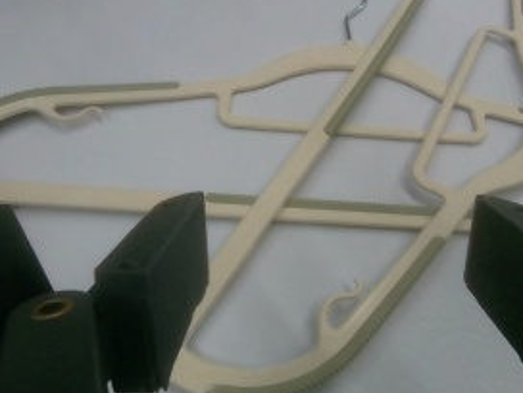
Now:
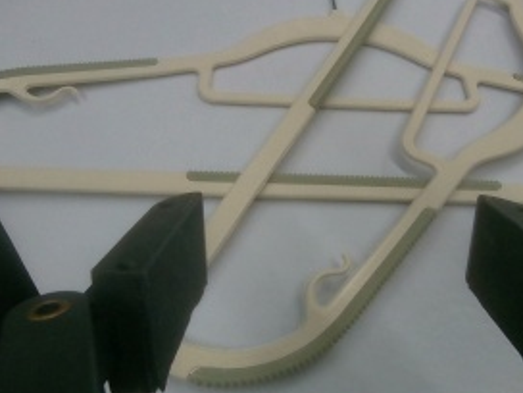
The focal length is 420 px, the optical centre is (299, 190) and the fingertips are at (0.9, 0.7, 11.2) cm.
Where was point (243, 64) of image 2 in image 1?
[260, 90]
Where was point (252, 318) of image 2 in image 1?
[267, 339]
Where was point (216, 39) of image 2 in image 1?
[235, 65]
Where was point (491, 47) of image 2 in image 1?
[498, 80]
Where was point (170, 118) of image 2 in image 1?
[190, 140]
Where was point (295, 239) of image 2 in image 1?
[309, 263]
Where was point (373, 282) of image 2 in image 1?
[384, 306]
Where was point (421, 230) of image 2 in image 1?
[430, 257]
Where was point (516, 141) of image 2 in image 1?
[522, 173]
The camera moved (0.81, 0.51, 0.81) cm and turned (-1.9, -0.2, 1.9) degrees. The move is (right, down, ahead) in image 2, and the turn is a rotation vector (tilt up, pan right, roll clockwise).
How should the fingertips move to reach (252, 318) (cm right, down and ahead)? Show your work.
In image 1: (267, 339)
Lens distortion: small
With the camera's turn undone = (267, 339) rotated by (1.9, 0.2, -1.9) degrees = (273, 324)
Parallax in x = 273 - 252 = 21 px
Pixels from centre = 273 - 299 = -26 px
Depth = (focal length * move right - pixels from centre * move ahead) / parallax = (420 * 0.81 - (-26) * 0.81) / 21 = (340.2 - (-21.06)) / 21 = 361.26 / 21 = 17.2 cm
Right of the camera = (x - centre x) * depth / focal length = (252 - 299) * 17.2 / 420 = -1.9 cm
Down from the camera = (y - centre y) * depth / focal length = (318 - 190) * 17.2 / 420 = 5.2 cm
Offset = (right, down, depth) - fingertips = (-1.9, 5.2, 17.2) - (0.9, 0.7, 11.2) = (-2.8, 4.5, 6.0) cm
If I closed now, would that point be between the fingertips? no
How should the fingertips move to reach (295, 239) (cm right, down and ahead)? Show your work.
In image 1: (309, 263)
Lens distortion: small
With the camera's turn undone = (309, 263) rotated by (1.9, 0.2, -1.9) degrees = (313, 248)
Parallax in x = 313 - 295 = 18 px
Pixels from centre = 313 - 299 = 14 px
Depth = (focal length * move right - pixels from centre * move ahead) / parallax = (420 * 0.81 - 14 * 0.81) / 18 = (340.2 - 11.34) / 18 = 328.86 / 18 = 18.3 cm
Right of the camera = (x - centre x) * depth / focal length = (295 - 299) * 18.3 / 420 = -0.2 cm
Down from the camera = (y - centre y) * depth / focal length = (239 - 190) * 18.3 / 420 = 2.1 cm
Offset = (right, down, depth) - fingertips = (-0.2, 2.1, 18.3) - (0.9, 0.7, 11.2) = (-1.1, 1.4, 7.1) cm
If I closed now, would that point be between the fingertips? no
